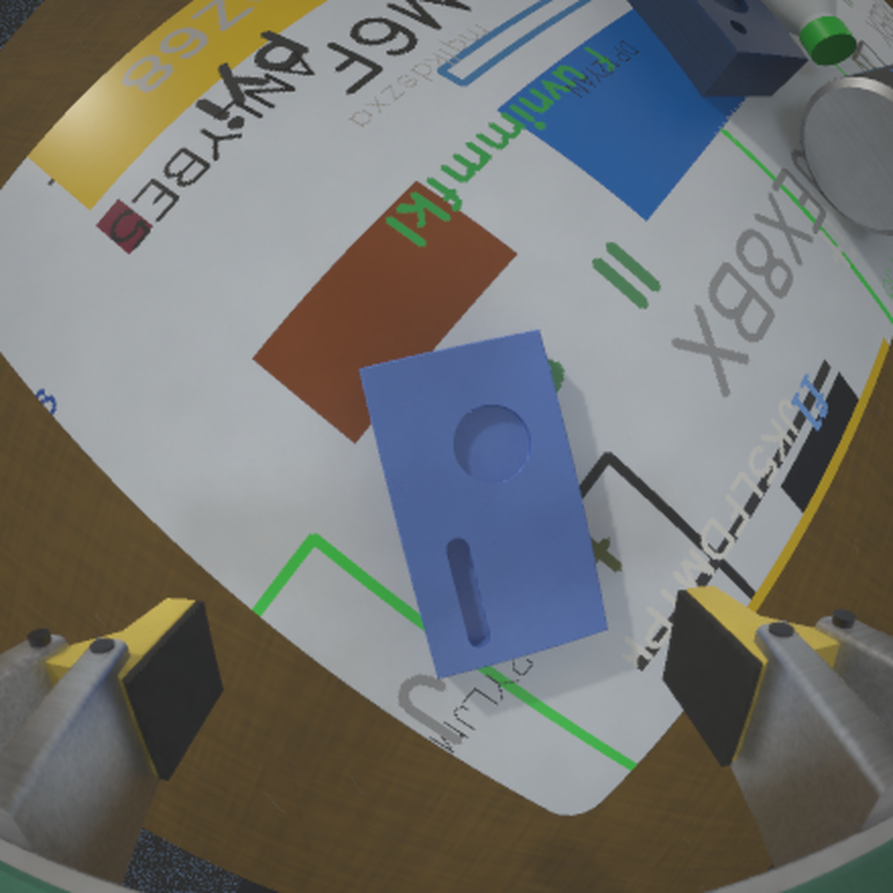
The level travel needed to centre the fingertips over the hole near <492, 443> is 4.7 centimetres.
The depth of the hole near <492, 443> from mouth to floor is 0.3 centimetres.
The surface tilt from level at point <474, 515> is 0°.
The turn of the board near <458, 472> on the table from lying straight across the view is 76°.
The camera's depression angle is 85°.
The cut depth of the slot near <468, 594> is 0.5 centimetres.
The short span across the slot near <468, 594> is 0.7 centimetres.
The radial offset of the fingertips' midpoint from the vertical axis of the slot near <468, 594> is 1.2 centimetres.
